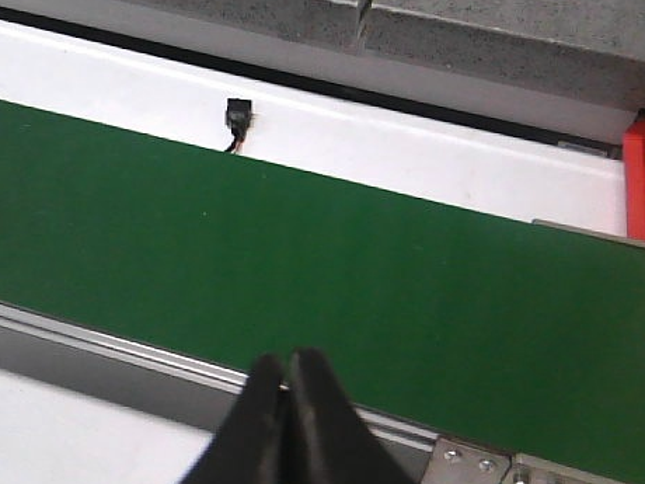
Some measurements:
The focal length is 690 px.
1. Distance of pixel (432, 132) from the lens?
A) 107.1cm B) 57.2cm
B
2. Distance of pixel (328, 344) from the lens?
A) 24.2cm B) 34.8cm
B
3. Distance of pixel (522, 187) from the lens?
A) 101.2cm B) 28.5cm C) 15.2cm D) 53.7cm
D
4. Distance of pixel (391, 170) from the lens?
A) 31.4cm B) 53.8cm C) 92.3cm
B
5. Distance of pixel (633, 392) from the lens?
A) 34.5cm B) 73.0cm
A
